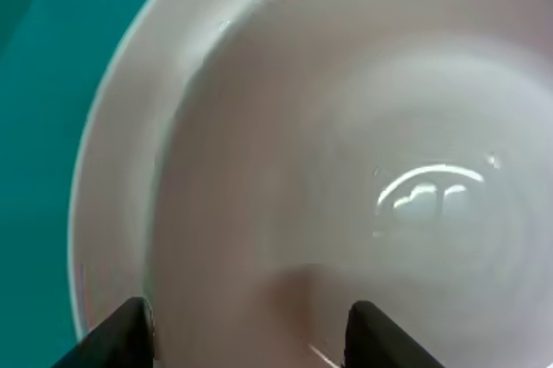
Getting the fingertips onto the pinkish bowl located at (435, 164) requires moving 48 mm to the right, 14 mm up and 42 mm forward.
